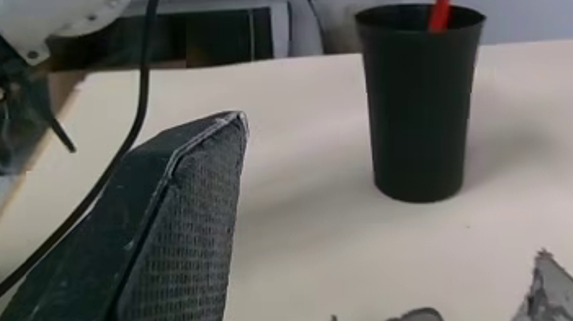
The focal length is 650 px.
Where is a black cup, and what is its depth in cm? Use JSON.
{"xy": [404, 101], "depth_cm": 38.4}
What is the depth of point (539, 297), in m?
0.282
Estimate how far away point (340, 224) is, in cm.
38.3
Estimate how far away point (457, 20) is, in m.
0.425
